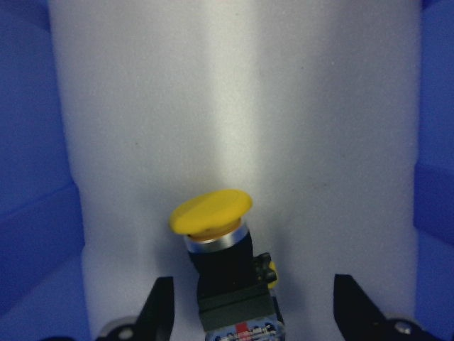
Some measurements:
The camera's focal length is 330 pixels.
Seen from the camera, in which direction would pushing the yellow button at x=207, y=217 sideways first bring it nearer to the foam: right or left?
right
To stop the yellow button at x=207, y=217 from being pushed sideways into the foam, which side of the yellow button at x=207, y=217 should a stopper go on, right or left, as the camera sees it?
right
